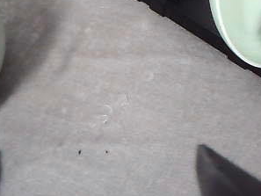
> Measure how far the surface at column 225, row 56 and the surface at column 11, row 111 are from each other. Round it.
~26 cm
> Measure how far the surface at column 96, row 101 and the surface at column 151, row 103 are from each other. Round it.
~6 cm
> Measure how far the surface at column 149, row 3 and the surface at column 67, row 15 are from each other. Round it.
~11 cm
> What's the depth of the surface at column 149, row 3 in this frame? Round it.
~51 cm
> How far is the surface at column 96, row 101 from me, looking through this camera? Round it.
~45 cm
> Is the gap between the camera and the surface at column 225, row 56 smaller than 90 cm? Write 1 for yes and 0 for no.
1
